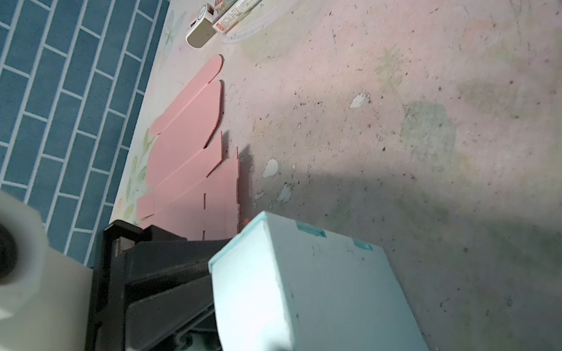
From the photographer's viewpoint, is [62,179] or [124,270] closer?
[124,270]

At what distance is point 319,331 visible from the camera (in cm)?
9.7

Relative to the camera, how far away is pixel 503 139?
15.1cm

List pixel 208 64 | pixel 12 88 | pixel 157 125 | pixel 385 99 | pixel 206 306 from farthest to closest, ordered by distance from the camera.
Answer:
pixel 12 88 > pixel 157 125 > pixel 208 64 > pixel 385 99 > pixel 206 306

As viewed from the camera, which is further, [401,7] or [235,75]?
[235,75]

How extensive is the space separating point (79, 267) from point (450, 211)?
197mm

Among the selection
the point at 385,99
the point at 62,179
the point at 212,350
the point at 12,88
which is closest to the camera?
the point at 212,350

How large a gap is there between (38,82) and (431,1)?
2.290ft

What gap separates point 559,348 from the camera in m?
0.111

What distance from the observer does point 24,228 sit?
0.103 metres

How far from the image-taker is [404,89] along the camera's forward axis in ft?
0.669

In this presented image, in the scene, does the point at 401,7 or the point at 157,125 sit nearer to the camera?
the point at 401,7

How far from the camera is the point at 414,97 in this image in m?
0.197

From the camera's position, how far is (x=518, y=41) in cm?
16.0

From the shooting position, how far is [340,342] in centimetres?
10.1

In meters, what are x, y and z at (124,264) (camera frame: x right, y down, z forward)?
(-0.075, 0.041, 0.146)

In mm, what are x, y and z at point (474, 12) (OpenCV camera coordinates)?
(120, -93, 184)

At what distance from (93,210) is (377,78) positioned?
0.681 metres

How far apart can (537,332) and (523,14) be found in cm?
15.6

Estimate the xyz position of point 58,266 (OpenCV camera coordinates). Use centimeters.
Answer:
(-9.8, 3.9, 13.6)

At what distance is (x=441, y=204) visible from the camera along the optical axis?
0.537 ft

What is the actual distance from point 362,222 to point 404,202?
0.105 ft

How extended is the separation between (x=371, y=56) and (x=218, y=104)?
0.719 ft
